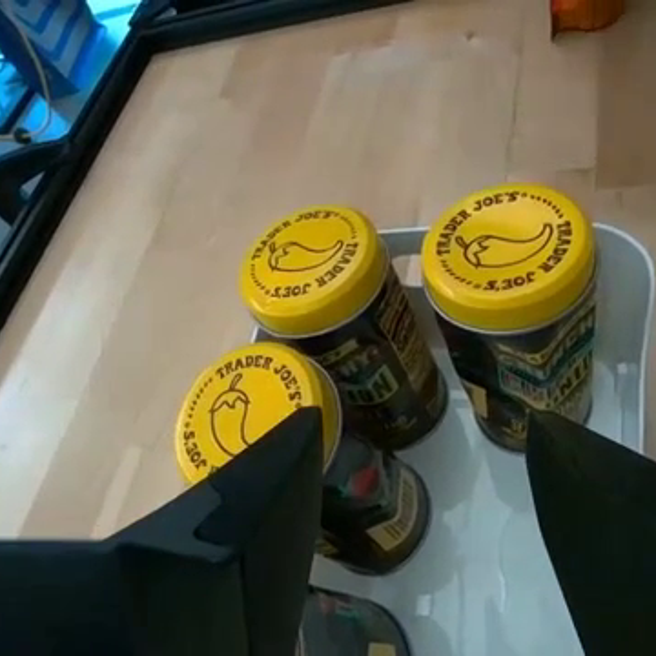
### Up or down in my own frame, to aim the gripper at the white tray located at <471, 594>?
Down

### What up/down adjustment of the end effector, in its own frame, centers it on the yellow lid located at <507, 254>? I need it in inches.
Up: 0.8 in

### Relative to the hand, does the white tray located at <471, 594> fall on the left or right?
Right

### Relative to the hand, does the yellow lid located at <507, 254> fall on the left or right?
Right

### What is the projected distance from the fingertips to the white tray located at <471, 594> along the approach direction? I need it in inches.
3.1 in

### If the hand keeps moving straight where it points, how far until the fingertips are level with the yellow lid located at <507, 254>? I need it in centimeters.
6.6 cm

